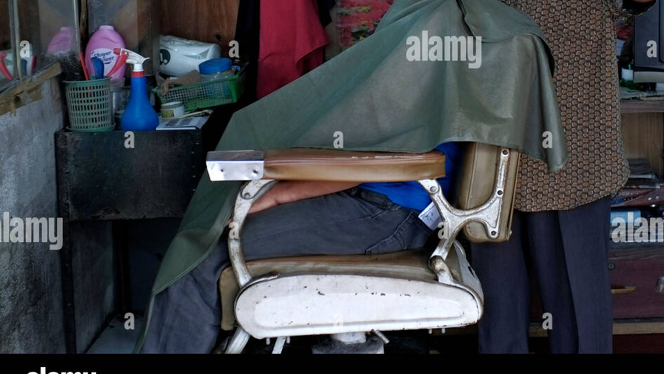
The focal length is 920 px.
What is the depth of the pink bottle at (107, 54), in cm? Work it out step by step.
Endpoints: (112, 26), (113, 82)
Actual span ≈ 17.6 cm
Apparent span = √((113 - 112)² + (82 - 26)²) = 56 px
Depth = focal length × actual span / apparent span = 920 × 17.6 / 56 = 289.1 cm
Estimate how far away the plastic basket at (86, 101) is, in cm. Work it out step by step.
Endpoints: (90, 79), (90, 132)
Actual span ≈ 15.2 cm
Apparent span = 132 - 79 = 53 px
Depth = focal length × actual span / apparent span = 920 × 15.2 / 53 = 263.8 cm
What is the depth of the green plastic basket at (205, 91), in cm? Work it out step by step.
Endpoints: (156, 94), (243, 81)
Actual span ≈ 27.5 cm
Apparent span = √((243 - 156)² + (94 - 81)²) = 88 px
Depth = focal length × actual span / apparent span = 920 × 27.5 / 88 = 287.5 cm
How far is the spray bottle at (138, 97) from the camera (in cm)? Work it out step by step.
Endpoints: (135, 52), (134, 131)
Actual span ≈ 23.1 cm
Apparent span = √((135 - 134)² + (131 - 52)²) = 79 px
Depth = focal length × actual span / apparent span = 920 × 23.1 / 79 = 269.0 cm
